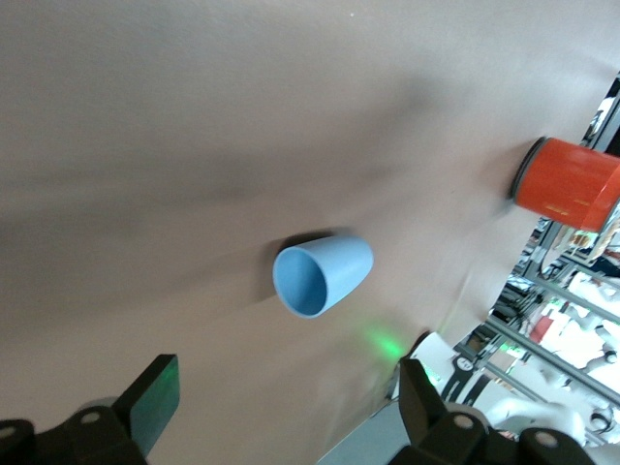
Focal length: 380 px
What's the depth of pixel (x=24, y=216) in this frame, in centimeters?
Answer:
About 22.4 cm.
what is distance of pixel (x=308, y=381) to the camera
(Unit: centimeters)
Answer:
About 61.1 cm.
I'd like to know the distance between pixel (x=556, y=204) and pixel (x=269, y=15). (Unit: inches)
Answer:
About 33.4 in.
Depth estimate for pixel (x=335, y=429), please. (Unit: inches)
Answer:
About 32.4 in.
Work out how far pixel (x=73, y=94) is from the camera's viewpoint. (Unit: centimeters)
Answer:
About 21.3 cm.
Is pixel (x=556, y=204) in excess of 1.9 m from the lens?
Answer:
No.
